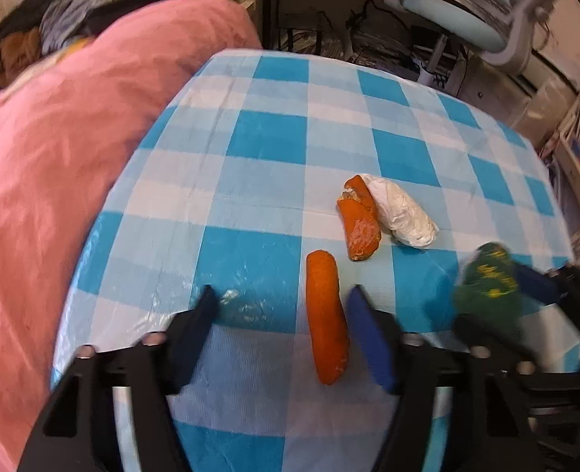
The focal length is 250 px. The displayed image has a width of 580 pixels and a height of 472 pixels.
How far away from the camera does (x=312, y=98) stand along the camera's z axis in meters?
0.201

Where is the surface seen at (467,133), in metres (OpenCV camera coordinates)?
(0.205, -0.114, 0.215)

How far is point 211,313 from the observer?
0.105m

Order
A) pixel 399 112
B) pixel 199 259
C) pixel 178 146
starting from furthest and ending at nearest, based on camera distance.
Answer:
pixel 399 112
pixel 178 146
pixel 199 259

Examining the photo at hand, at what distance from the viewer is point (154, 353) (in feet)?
0.210

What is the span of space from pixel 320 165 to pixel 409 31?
1395 millimetres

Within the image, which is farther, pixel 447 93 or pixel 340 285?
pixel 447 93

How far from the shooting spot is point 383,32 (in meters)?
0.864

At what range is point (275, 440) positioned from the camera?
0.091 meters

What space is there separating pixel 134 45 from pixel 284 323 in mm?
322

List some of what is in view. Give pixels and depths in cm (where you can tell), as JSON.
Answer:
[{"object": "blue-and-white checked table", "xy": [267, 145], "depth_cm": 17.0}, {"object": "crumpled white tissue", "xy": [402, 218], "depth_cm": 13.4}, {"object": "pink duvet", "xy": [60, 165]}, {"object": "shorter peel", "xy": [360, 230], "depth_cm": 13.0}, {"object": "long orange peel", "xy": [325, 319], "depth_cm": 11.0}, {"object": "light-blue office chair", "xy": [465, 23]}]

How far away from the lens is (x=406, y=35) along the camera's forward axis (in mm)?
882

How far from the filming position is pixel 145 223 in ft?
0.434

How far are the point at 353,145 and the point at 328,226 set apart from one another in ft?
0.250

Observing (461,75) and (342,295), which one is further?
(461,75)

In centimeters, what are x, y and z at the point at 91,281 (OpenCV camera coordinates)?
(-11.6, 2.8, 11.1)

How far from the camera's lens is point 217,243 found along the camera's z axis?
134 mm

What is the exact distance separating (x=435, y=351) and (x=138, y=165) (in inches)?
7.83
